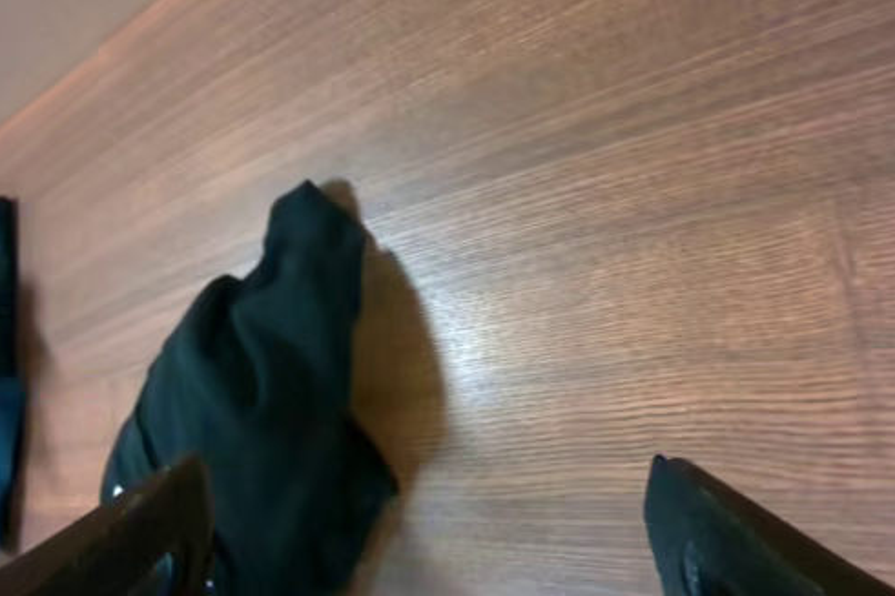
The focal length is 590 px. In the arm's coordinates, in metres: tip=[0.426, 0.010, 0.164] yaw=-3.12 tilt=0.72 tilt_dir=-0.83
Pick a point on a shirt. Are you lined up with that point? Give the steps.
Shirt: pixel (259, 394)
Spot straight below the gripper: (654, 384)
Error right in the image ≈ -0.167 m
Error up in the image ≈ -0.008 m
Image right, in the arm's axes = (cos(yaw), sin(yaw)) = (cos(-3.12), sin(-3.12)) = (-1.000, -0.022)
Image up, in the arm's axes = (-sin(yaw), cos(yaw)) = (0.022, -1.000)
Move = error right × image right + error up × image up = -0.167 × (-1.000, -0.022) + (-0.008) × (0.022, -1.000) = (0.167, 0.012) m
Goal = tip + move = (0.426, 0.010) + (0.167, 0.012) = (0.593, 0.022) m
Distance to move = √(0.167² + 0.012²) = 0.167 m
Lined up (within 0.02 m)? 0.167 ≥ 0.02, so no
